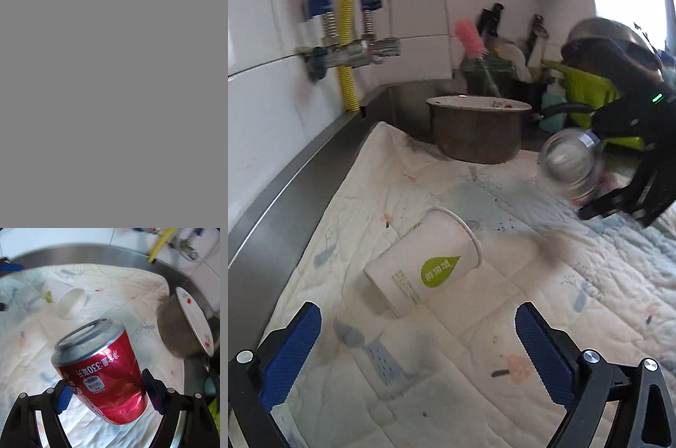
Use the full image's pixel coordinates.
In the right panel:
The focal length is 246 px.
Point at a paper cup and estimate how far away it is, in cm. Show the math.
Position in the image: (428, 264)
Opposite edges: (381, 291), (468, 227)
Apparent size = sqrt((468 - 381)^2 + (291 - 227)^2) = 108 px
True size ≈ 8.5 cm
Distance from the camera = focal length * true size / apparent size = 246 * 8.5 / 108 = 19.4 cm
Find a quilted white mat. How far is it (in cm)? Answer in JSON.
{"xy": [456, 384], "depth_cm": 16.2}
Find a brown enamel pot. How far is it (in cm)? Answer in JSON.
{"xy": [476, 134], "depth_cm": 35.1}
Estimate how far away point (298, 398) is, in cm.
15.2
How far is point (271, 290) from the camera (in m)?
0.161
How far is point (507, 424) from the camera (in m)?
0.133
